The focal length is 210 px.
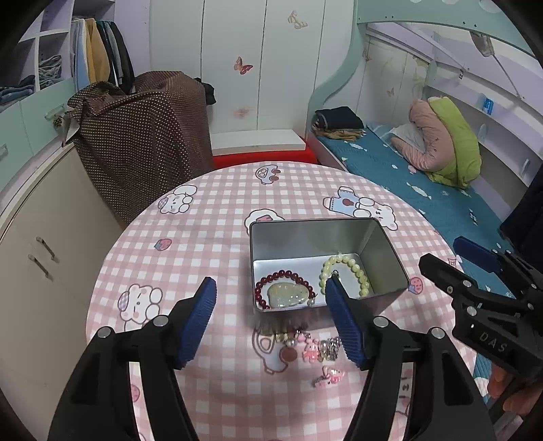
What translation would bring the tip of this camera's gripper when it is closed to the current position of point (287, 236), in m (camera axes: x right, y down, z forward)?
(0.017, -0.025, 0.097)

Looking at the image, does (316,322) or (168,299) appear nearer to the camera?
(316,322)

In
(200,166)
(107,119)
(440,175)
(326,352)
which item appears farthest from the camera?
(440,175)

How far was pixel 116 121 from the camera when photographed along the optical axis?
0.54 m

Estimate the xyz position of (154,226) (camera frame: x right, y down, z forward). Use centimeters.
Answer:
(-18.3, -0.2, 29.0)

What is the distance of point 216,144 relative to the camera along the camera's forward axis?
4.130 ft

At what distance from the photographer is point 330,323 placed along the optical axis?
0.19 metres

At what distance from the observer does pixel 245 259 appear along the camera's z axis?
0.26 metres

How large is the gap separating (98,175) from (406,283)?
3.488ft

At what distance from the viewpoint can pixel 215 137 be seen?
1.33 meters

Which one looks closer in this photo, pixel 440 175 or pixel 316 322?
pixel 316 322

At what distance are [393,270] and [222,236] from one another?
21.9cm

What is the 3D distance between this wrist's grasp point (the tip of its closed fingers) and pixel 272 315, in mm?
38

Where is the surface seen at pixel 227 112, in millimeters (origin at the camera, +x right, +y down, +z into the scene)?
(-321, -818, 1308)

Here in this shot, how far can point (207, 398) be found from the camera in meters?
0.14

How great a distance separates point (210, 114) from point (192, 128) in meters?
0.62

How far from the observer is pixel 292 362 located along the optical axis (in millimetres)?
173

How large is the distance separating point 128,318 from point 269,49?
5.060 feet

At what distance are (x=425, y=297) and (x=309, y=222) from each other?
19.7 cm

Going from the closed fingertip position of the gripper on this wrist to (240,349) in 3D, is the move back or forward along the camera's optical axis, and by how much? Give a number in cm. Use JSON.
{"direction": "forward", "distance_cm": 4.9}

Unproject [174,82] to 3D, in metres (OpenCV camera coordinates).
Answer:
(-0.405, -0.599, 0.647)

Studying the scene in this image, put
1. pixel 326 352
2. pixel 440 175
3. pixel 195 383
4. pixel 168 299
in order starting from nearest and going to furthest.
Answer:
pixel 195 383 → pixel 326 352 → pixel 168 299 → pixel 440 175

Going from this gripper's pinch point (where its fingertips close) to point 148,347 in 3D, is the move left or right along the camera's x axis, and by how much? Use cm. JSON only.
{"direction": "left", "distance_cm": 4.4}

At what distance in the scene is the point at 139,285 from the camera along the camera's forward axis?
0.713 ft

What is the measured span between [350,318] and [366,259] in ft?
0.61

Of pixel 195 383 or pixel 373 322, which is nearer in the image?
pixel 373 322

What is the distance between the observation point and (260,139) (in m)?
1.33
